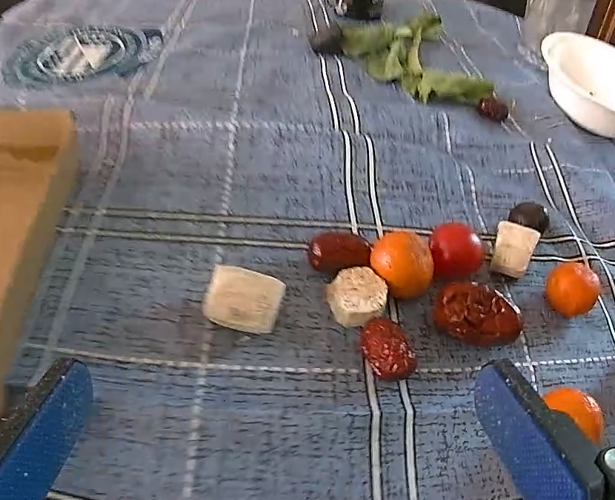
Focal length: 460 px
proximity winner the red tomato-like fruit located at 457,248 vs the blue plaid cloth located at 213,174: The red tomato-like fruit
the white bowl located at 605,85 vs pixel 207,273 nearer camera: Pixel 207,273
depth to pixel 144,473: 5.9in
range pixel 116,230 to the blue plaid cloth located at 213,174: 2.7in
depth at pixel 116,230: 8.9in
